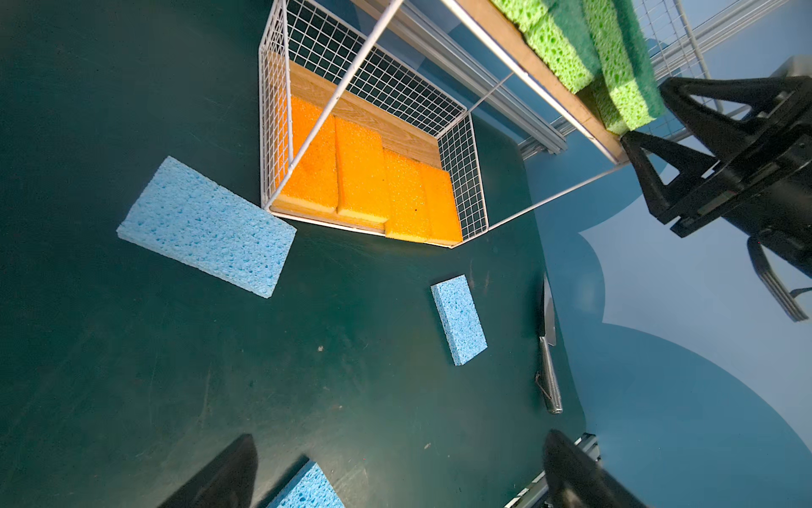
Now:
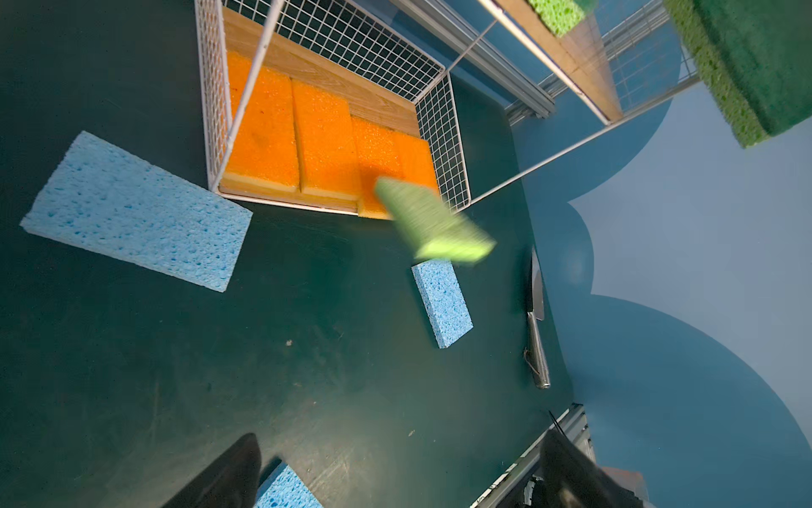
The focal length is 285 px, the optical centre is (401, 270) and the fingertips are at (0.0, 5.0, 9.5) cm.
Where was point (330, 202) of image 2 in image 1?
[361, 223]
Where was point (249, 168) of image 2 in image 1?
[297, 191]
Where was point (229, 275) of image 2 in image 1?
[274, 283]
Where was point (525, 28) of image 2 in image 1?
[547, 88]
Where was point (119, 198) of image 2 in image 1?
[192, 212]
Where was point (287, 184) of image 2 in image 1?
[327, 206]
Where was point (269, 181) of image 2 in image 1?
[313, 203]
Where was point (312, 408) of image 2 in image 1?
[338, 411]
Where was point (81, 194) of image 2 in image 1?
[164, 208]
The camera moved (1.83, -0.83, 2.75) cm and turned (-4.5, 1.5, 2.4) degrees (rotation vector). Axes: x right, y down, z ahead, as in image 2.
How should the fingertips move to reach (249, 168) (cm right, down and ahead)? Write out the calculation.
In image 1: (297, 191)
Lens distortion: small
Without the rotation = (297, 191) rotated by (4.5, -1.5, -2.4) degrees = (282, 170)
Parallax in x = 282 - 249 = 33 px
Pixels from centre = 282 - 401 = -119 px
Depth = (focal length * move right - pixels from centre * move ahead) / parallax = (285 * 1.83 - (-119) * 2.75) / 33 = (521.55 - (-327.25)) / 33 = 848.8 / 33 = 25.7 cm
Right of the camera ≈ -13.7 cm
Down from the camera ≈ -8.6 cm
From the fingertips = (right, down, depth) - fingertips = (-13.7, -8.6, 25.7) - (0.0, 5.0, 9.5) = (-13.7, -13.6, 16.2) cm
Is that point where the fingertips would close? no
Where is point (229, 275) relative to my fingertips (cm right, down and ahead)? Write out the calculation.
In image 1: (274, 283)
Lens distortion: small
Without the rotation = (274, 283) rotated by (4.5, -1.5, -2.4) degrees = (265, 266)
Parallax in x = 265 - 229 = 36 px
Pixels from centre = 265 - 401 = -136 px
Depth = (focal length * move right - pixels from centre * move ahead) / parallax = (285 * 1.83 - (-136) * 2.75) / 36 = (521.55 - (-374)) / 36 = 895.55 / 36 = 24.9 cm
Right of the camera ≈ -15.1 cm
Down from the camera ≈ 0.3 cm
From the fingertips = (right, down, depth) - fingertips = (-15.1, 0.3, 24.9) - (0.0, 5.0, 9.5) = (-15.1, -4.7, 15.4) cm
Is that point where the fingertips would close? no
